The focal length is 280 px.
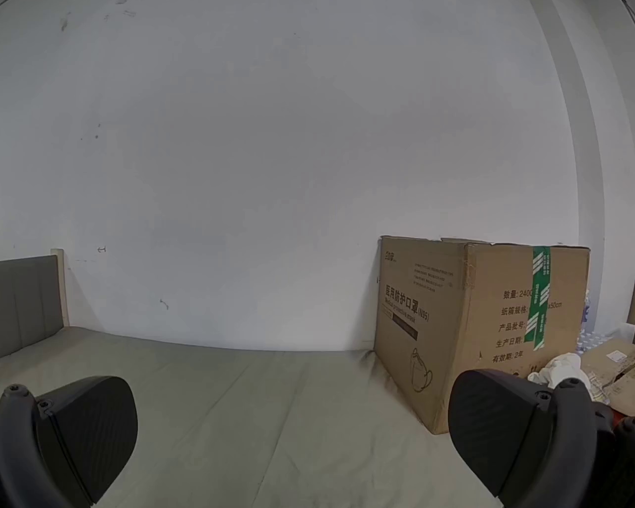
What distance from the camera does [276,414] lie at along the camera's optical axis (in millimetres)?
692

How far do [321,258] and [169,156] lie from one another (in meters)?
0.787

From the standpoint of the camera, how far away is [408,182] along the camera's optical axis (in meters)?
1.168

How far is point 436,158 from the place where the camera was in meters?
1.174

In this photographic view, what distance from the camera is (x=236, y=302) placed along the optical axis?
3.703 ft

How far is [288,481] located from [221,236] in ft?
2.974

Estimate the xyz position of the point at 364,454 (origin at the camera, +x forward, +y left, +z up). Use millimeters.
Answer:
(543, -116, -462)

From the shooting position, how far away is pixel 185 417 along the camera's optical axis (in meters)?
0.611

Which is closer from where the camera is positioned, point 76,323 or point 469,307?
point 469,307

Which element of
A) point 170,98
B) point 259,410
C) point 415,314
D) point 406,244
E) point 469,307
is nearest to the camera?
point 469,307

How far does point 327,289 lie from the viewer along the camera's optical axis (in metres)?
1.169

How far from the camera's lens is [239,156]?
1.084 metres

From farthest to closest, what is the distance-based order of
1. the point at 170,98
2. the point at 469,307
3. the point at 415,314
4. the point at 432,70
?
1. the point at 432,70
2. the point at 170,98
3. the point at 415,314
4. the point at 469,307

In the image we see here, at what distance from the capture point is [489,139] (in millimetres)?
1200

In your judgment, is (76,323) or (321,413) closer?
(321,413)

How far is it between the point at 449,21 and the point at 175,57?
4.918ft

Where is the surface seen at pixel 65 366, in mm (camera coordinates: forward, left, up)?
(670, 868, -416)

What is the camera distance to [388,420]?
679 millimetres

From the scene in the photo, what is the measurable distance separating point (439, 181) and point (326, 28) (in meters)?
0.916

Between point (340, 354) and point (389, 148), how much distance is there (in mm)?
900

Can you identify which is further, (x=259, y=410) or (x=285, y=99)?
(x=285, y=99)

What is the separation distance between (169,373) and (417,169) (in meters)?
1.275

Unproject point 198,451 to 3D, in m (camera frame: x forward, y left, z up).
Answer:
(0.499, 0.256, -0.450)
